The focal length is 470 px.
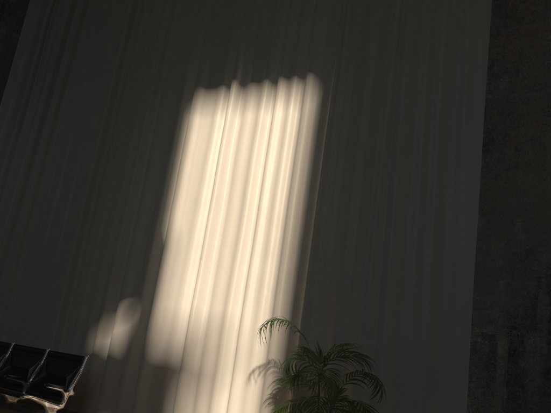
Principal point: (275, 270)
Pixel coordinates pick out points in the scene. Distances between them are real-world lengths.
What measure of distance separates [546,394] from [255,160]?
12.6ft

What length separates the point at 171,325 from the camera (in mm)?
5595

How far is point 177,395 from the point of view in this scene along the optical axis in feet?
17.3

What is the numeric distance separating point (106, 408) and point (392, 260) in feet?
12.5

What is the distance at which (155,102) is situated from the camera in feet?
21.7

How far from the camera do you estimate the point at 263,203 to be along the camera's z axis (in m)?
5.44

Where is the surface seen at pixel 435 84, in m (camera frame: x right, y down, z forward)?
(1.66, -1.94, 4.93)

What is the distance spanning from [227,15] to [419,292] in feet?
15.1

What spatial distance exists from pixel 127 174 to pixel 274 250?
103 inches

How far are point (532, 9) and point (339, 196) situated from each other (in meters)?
2.72

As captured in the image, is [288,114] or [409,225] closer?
[409,225]

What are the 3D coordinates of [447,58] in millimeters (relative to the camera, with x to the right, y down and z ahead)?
(1802, -2212, 4942)

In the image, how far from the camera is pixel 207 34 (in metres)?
6.41

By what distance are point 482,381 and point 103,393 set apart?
4251 mm

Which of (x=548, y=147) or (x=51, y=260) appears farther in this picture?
(x=51, y=260)

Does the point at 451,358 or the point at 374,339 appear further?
the point at 374,339

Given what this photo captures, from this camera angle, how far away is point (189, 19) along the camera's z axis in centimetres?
670

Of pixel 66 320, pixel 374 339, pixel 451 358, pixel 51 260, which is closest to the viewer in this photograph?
pixel 451 358

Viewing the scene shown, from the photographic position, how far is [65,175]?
22.9 feet

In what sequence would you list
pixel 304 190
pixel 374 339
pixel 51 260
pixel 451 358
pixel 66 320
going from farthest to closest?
pixel 51 260 → pixel 66 320 → pixel 304 190 → pixel 374 339 → pixel 451 358

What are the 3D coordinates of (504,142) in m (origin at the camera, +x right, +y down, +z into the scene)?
(2.26, -1.27, 4.67)

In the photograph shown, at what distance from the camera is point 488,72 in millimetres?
4896

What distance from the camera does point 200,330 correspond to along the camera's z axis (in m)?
5.46
